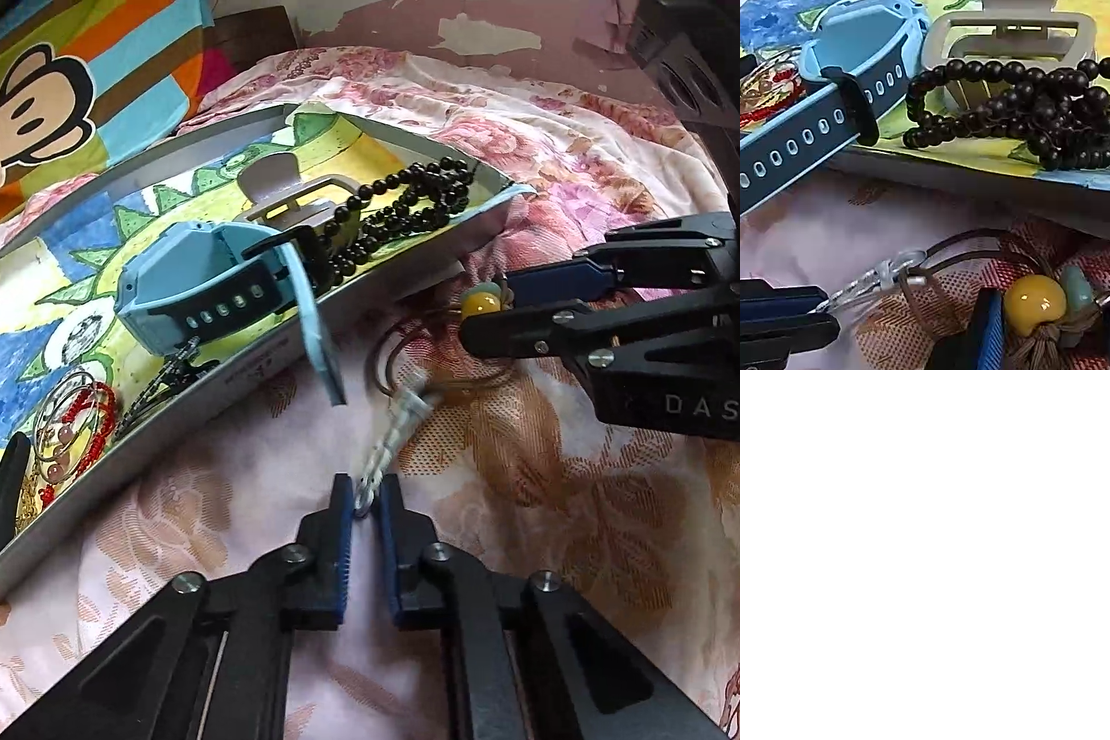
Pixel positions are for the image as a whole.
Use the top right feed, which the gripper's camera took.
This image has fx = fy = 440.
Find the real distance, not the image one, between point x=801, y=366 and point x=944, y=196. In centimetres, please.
8.4 centimetres.
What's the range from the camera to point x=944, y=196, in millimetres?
163 millimetres.
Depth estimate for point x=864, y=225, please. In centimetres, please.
17.0 centimetres.
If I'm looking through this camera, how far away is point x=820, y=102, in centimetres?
12.3 centimetres.
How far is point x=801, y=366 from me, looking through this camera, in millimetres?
145 millimetres.
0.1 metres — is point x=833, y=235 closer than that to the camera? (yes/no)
No.
